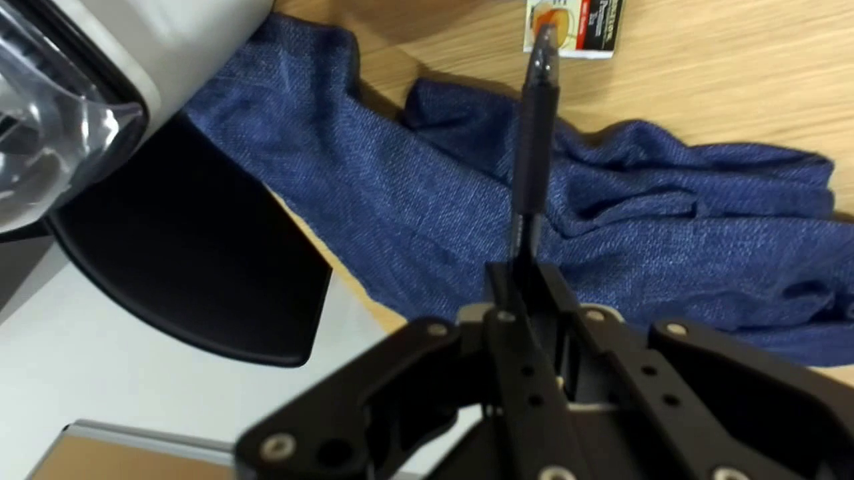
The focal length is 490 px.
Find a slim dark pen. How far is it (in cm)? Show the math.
Location: (541, 91)
Endpoints: (516, 153), (550, 157)
Apparent size = √((550 - 516)² + (157 - 153)²) = 34 px
Physical size ≈ 1.0 cm
Distance from the camera = focal length · physical size / apparent size = 490 · 1.0 / 34 = 14.4 cm
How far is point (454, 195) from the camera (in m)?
0.413
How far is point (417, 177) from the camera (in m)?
0.417
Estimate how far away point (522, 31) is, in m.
0.355
